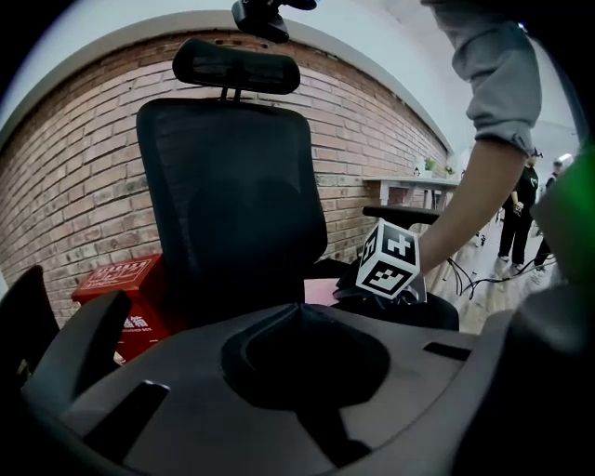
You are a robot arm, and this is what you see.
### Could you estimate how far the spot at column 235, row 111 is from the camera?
around 12.7 in

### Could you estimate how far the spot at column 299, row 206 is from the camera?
around 16.3 in

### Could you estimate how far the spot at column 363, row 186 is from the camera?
around 30.2 in

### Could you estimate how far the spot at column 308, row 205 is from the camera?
around 17.0 in

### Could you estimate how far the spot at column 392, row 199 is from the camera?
around 36.8 in

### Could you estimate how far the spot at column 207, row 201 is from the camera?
around 11.1 in

